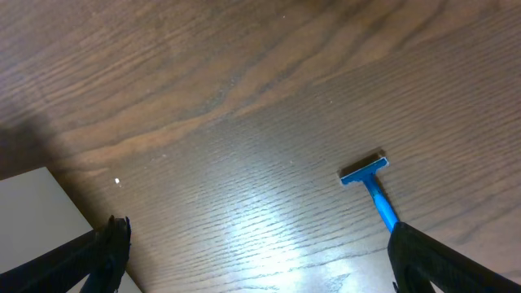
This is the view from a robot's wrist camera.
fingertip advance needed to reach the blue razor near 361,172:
12.6 cm.
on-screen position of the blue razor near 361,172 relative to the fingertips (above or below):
Above.
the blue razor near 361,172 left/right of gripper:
Right.
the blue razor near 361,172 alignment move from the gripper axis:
Right: 8.8 cm; down: 4.4 cm.
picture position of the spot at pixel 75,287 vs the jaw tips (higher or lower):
Lower.
